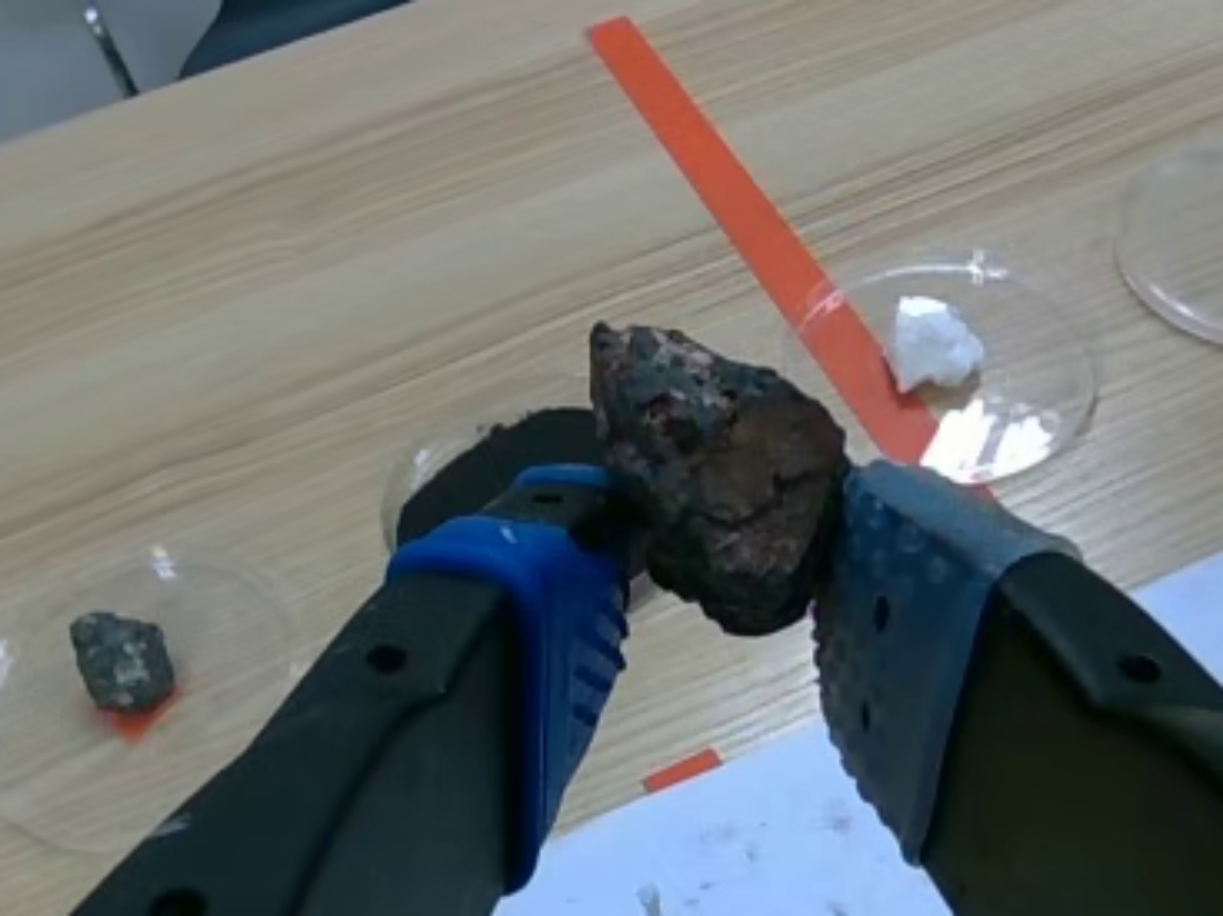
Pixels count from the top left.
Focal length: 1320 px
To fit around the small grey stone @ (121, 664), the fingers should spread 0.9 inches.
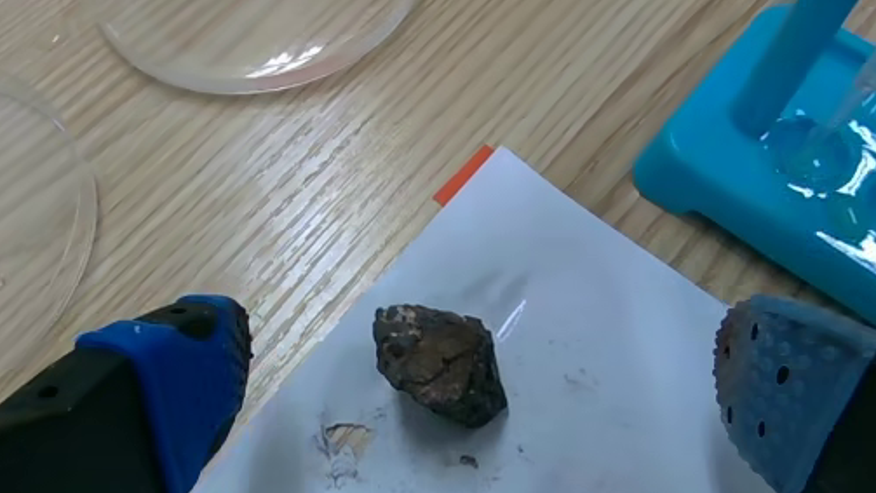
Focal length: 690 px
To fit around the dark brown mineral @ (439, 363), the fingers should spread 0.9 inches.
